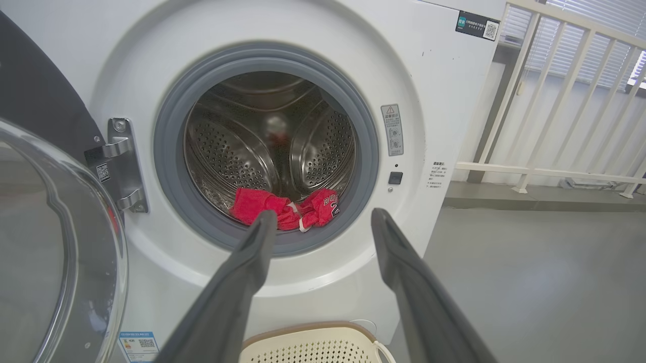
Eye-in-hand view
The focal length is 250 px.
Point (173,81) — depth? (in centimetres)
30.7 centimetres
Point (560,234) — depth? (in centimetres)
129.2 centimetres
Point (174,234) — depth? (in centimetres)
39.8 centimetres
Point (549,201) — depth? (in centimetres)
150.8 centimetres
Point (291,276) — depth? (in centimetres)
47.5 centimetres
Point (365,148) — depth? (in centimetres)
38.6 centimetres
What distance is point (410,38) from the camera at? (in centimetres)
31.1 centimetres
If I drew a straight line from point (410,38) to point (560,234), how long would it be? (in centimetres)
158.9 centimetres
